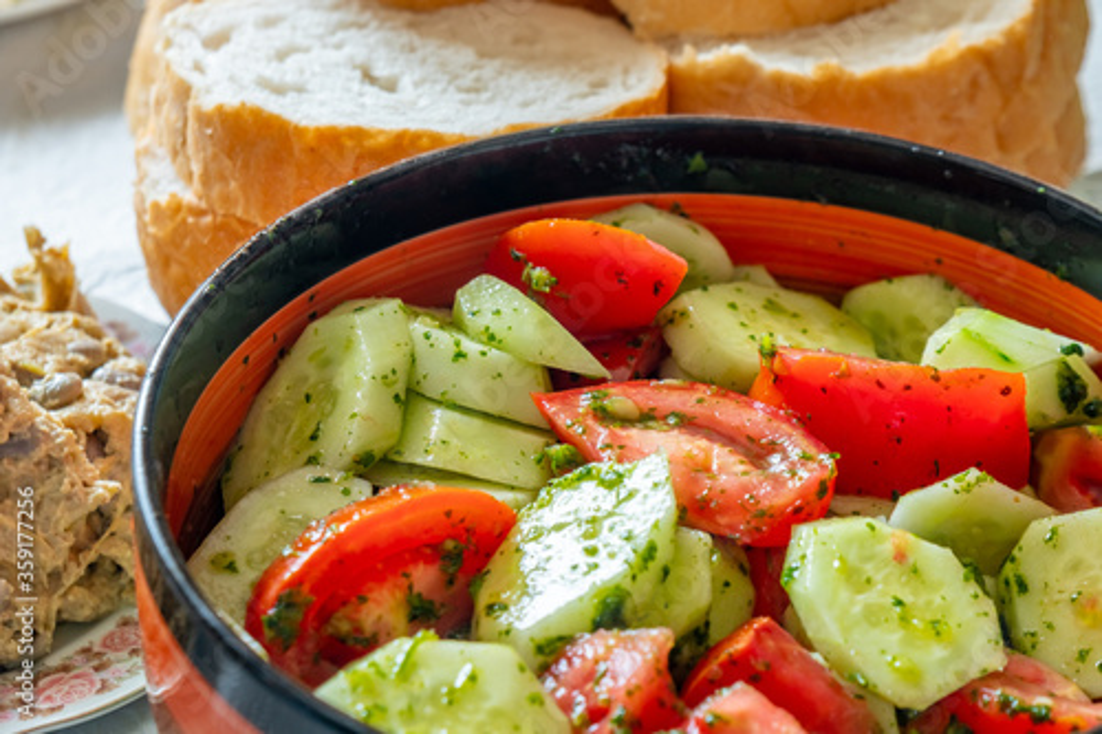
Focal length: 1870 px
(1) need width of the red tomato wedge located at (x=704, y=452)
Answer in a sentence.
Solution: The true width of the red tomato wedge located at (x=704, y=452) is 2.5 centimetres.
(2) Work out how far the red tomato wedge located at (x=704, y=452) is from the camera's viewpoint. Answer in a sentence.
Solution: The red tomato wedge located at (x=704, y=452) sits 33.9 centimetres from the camera.
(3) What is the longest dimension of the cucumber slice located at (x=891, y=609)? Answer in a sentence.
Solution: In real life, the cucumber slice located at (x=891, y=609) is about 4.0 centimetres long.
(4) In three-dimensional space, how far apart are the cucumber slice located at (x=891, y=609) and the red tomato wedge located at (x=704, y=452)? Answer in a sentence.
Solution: distance from the cucumber slice located at (x=891, y=609) to the red tomato wedge located at (x=704, y=452) is roughly 4.6 centimetres
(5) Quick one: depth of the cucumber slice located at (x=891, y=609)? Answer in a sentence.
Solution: The distance between the lens and the cucumber slice located at (x=891, y=609) is 31.5 centimetres.
